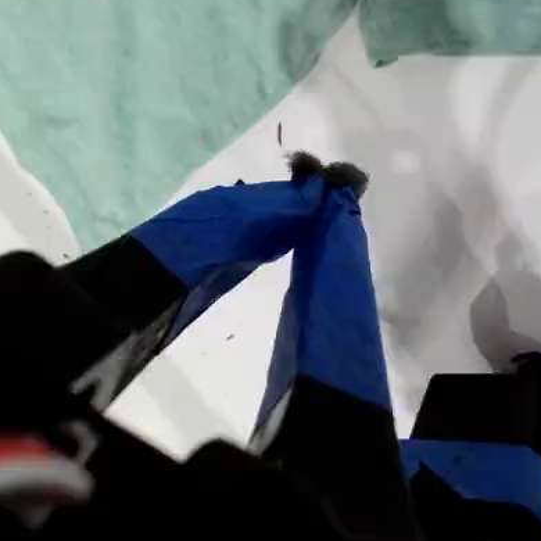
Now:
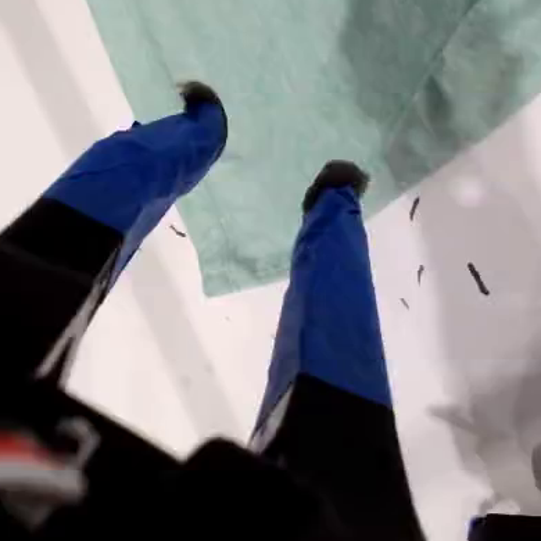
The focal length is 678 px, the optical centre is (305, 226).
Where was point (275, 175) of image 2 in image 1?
[125, 122]
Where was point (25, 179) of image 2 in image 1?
out of view
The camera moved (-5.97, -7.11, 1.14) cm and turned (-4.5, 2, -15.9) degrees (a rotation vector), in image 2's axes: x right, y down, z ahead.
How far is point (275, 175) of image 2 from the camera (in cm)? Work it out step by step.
In image 1: (125, 122)
Lens distortion: small
With the camera's turn undone = (125, 122) rotated by (4.5, -2, 15.9) degrees = (140, 16)
Disparity in y = 16 - 175 = -159 px
Pixels from centre = 16 - 226 = -210 px
Depth = (focal length × move down - pixels from centre × move ahead) / disparity = (678 × (-7.11) - (-210) × 1.14) / (-159) = (-4820.58 - (-239.4)) / (-159) = -4581.18 / (-159) = 28.8 cm
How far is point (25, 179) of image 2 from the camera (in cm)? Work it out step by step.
In image 1: out of view, so can't triangulate
Estimated depth ≈ 35.7 cm
